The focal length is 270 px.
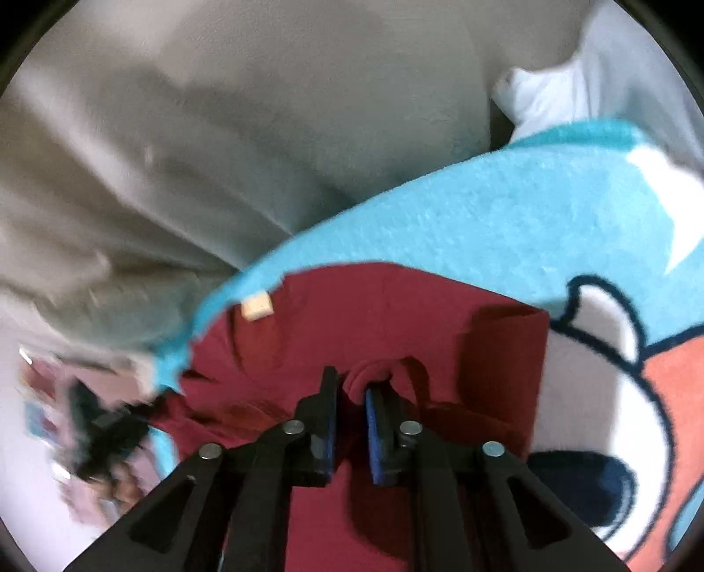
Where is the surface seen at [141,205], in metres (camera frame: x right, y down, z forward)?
(-0.214, -0.102, 0.207)

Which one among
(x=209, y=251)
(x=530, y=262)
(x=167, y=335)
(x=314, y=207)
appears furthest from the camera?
(x=167, y=335)

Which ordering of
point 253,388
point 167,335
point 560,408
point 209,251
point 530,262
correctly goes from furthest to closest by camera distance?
point 167,335, point 209,251, point 253,388, point 530,262, point 560,408

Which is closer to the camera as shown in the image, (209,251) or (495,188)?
(495,188)

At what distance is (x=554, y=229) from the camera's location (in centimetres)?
12.0

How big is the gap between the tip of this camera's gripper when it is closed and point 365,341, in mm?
43

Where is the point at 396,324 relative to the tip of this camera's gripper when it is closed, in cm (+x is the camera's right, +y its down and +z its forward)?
(2.8, -2.4, 3.2)

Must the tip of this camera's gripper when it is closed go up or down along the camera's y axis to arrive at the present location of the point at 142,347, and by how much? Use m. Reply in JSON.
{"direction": "down", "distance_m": 0.047}

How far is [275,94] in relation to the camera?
135 mm

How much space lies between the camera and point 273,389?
200 millimetres

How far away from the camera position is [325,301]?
0.202m

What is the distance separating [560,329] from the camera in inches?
4.36

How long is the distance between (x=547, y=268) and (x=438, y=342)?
77 mm

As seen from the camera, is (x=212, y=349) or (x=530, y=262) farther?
(x=212, y=349)

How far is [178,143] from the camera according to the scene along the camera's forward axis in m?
0.155

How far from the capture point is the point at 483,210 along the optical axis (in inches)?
5.96

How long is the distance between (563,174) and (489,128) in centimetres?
9.6

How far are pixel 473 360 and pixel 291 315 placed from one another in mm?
147

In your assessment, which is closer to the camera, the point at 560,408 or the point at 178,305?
the point at 560,408

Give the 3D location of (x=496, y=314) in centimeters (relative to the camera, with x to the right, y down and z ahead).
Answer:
(7.7, 0.6, 12.6)

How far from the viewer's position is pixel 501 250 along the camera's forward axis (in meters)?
0.141

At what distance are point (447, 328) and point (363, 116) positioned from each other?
15.7 centimetres

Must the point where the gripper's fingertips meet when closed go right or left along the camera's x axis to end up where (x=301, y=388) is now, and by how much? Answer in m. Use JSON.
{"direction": "left", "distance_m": 0.035}

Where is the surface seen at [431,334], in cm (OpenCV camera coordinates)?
(4.6, 1.7, 14.4)

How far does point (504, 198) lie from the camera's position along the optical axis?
0.143 m

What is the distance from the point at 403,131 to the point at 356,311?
5.69 inches

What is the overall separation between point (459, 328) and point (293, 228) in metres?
0.225
